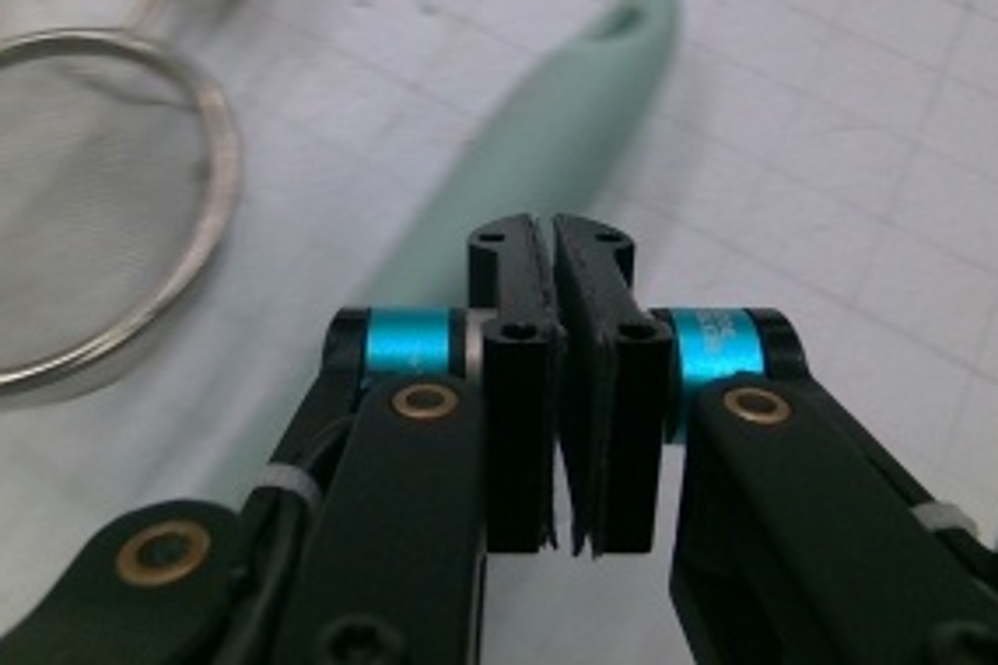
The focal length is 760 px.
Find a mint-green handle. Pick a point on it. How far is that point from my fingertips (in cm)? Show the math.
Where the fingertips would meet: at (534, 294), depth ≈ 11.4 cm
Mint-green handle: at (537, 162), depth ≈ 13.0 cm
Ahead = object depth - fingertip depth = 13.0 - 11.4 = 1.6 cm
Right of the fingertips ≈ 0.2 cm
Down from the fingertips ≈ -2.1 cm
Total distance = sqrt(ahead^2 + right^2 + down^2) = sqrt(1.6^2 + 0.2^2 + (-2.1)^2) = 2.6 cm
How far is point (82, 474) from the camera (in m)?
0.133
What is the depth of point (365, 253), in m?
0.147
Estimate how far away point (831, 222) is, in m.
0.149
